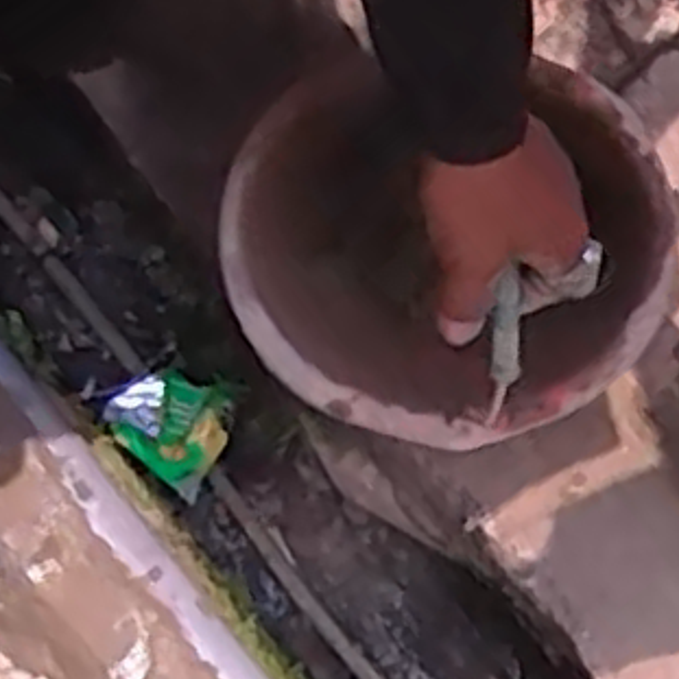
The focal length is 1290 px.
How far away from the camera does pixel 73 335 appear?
142.4cm

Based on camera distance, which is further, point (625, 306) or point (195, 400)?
point (195, 400)

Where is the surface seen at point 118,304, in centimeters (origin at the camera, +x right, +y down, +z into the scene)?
(-24.3, -4.0, 145.4)

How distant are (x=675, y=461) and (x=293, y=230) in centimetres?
45.9

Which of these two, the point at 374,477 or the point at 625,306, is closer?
the point at 625,306

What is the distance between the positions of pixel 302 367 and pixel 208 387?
1.655 feet

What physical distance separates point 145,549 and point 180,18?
478mm

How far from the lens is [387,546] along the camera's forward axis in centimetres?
135.9

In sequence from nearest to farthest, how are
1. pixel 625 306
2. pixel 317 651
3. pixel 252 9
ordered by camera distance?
pixel 625 306, pixel 252 9, pixel 317 651

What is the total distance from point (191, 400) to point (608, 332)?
62.9 centimetres

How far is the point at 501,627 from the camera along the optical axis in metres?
1.334

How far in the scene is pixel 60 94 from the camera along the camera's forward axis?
1.305 metres

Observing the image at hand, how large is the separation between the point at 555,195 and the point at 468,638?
2.677 ft

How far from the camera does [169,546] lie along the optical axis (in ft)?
3.972

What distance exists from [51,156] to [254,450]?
0.430 m

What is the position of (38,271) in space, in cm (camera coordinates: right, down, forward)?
(-32.7, -7.5, 143.8)

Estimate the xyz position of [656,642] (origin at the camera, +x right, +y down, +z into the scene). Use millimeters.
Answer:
(279, 268, 1134)

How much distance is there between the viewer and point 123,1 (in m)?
1.201

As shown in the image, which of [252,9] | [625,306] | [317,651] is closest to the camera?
[625,306]

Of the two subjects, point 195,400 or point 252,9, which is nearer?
point 252,9

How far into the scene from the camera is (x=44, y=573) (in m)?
1.108

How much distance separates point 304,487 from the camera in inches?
54.20

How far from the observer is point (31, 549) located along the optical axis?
43.84 inches
